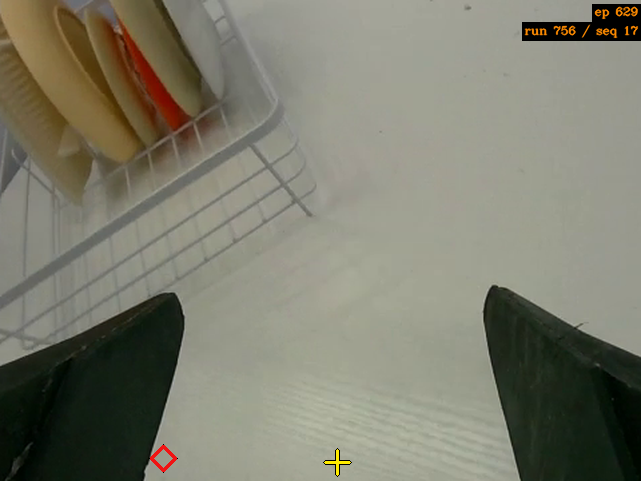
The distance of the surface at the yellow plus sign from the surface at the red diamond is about 0.139m.
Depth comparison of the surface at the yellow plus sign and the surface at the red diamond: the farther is the surface at the red diamond.
